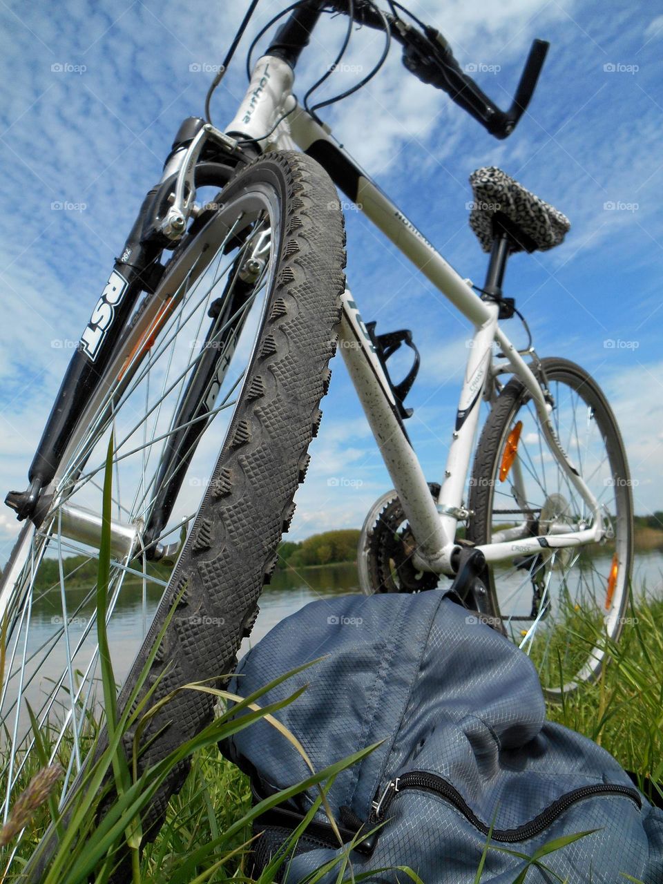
| the seat tube near (467, 422) real width | 3.5 cm |
| the down tube near (391, 434) real width | 3.9 cm |
| the suspension fork near (126, 297) actual length | 48.5 cm |
